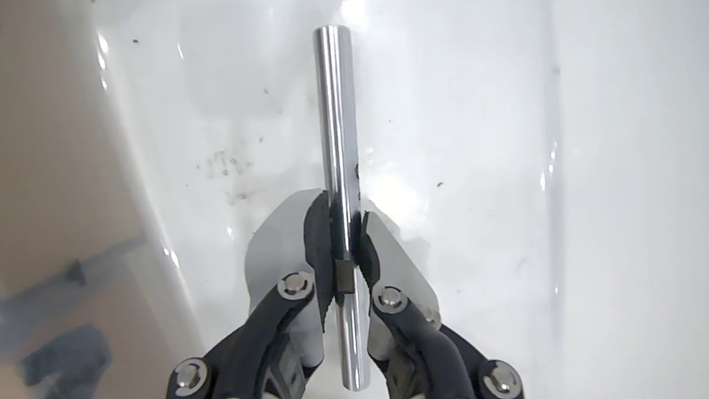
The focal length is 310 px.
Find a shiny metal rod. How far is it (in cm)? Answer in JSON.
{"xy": [335, 134], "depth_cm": 11.0}
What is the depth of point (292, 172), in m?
0.13
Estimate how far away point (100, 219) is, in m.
0.11
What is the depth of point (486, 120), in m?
0.12
